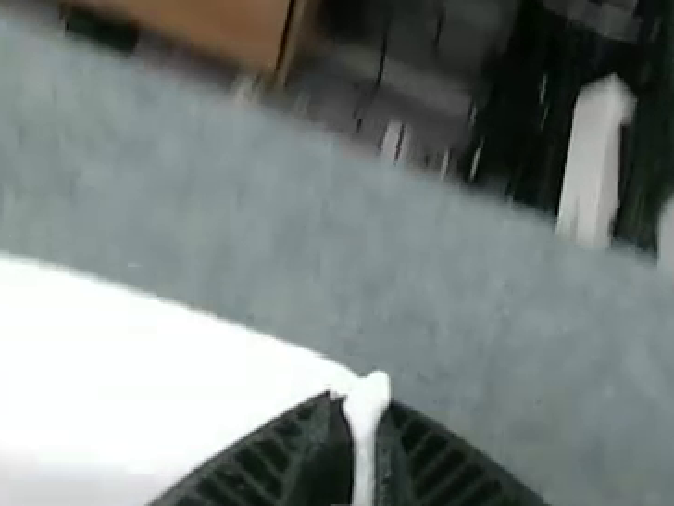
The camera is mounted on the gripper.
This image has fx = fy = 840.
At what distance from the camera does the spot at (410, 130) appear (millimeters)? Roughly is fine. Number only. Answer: 1312
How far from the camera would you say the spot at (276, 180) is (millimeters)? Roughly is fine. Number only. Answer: 359
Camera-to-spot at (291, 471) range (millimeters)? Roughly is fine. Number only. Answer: 108
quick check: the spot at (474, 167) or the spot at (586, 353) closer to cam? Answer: spot at (586, 353)
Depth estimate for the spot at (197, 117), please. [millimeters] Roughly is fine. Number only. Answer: 367
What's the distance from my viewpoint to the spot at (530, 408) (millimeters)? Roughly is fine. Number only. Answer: 332
